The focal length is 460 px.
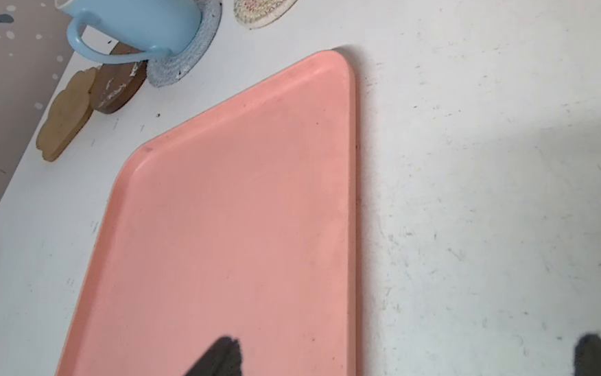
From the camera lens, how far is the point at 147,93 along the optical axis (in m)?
0.535

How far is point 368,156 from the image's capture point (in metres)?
0.284

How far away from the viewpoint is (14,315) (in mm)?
545

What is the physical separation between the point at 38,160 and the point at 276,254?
0.490 m

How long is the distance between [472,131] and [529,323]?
9.3cm

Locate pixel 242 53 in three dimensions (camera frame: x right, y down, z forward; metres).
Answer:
(-0.050, -0.117, 0.431)

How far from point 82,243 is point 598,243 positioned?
0.457 metres

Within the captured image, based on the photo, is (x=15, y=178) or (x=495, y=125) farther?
(x=15, y=178)

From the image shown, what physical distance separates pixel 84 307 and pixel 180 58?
0.222 m

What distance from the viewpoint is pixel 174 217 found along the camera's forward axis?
40.5 centimetres

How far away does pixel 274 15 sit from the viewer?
16.16 inches

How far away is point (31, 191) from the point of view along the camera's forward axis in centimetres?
65.3

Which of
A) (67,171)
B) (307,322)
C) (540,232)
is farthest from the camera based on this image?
(67,171)

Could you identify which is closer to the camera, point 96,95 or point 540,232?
point 540,232

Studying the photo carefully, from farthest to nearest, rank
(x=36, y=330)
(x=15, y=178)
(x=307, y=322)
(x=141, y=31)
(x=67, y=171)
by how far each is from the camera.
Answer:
(x=15, y=178)
(x=67, y=171)
(x=36, y=330)
(x=141, y=31)
(x=307, y=322)

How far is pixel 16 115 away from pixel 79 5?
42.1 centimetres

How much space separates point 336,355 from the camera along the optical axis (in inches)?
10.03

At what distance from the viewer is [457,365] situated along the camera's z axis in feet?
0.688

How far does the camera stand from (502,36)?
0.780 feet

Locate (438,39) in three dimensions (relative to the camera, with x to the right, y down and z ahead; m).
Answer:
(0.087, -0.087, 0.272)

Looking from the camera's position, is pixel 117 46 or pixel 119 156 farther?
pixel 117 46

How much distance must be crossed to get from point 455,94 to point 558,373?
13.8 cm

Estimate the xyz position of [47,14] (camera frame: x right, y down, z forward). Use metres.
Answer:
(-0.394, -0.268, 0.816)
